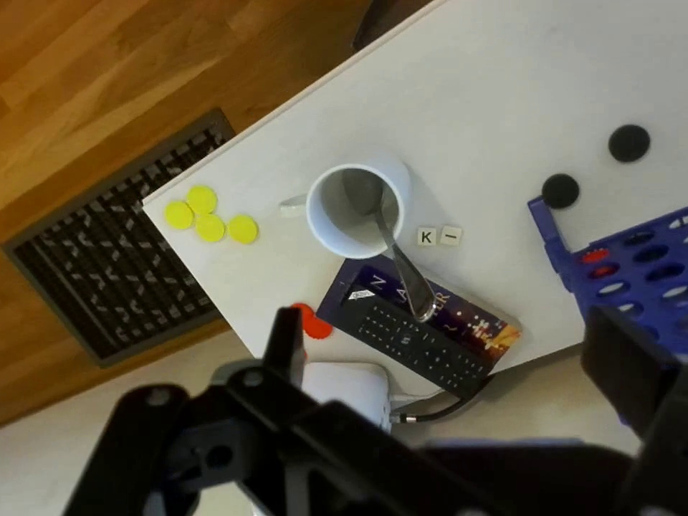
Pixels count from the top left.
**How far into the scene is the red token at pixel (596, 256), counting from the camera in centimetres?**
45.1 centimeters

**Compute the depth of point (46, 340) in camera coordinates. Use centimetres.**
155.3 centimeters

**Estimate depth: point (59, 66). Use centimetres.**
119.2 centimeters

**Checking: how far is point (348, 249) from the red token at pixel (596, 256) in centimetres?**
21.4 centimeters

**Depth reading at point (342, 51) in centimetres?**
104.3 centimeters

